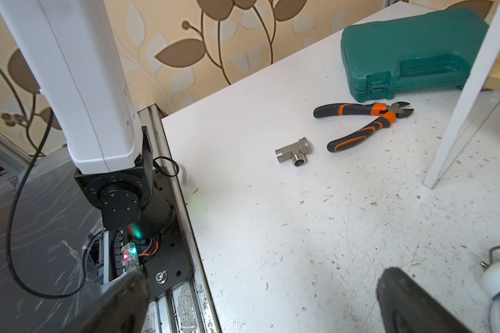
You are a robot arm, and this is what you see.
how much further does the gripper need to advance to be level with the metal tee fitting
Give it in centimeters.
Answer: 27.0
Looking at the gripper, is the metal tee fitting off to its left or its right?
Answer: right
